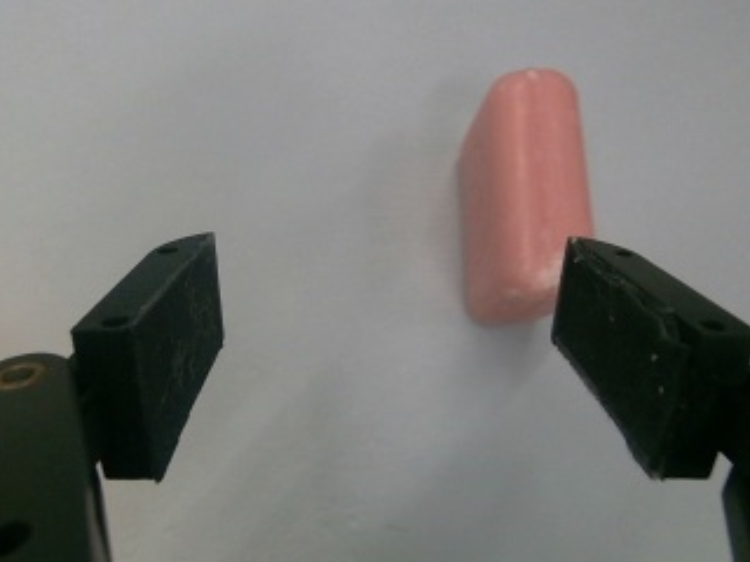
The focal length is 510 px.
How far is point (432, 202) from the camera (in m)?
0.209
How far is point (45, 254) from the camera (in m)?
0.199
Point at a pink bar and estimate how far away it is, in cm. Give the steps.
Location: (523, 172)
Edges: (518, 73), (532, 319)
Size in the image = √((532 - 518)² + (319 - 73)²) = 246 px
True size ≈ 8.0 cm
Depth = focal length × true size / size in the image = 510 × 8.0 / 246 = 16.6 cm
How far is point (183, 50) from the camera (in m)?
0.225
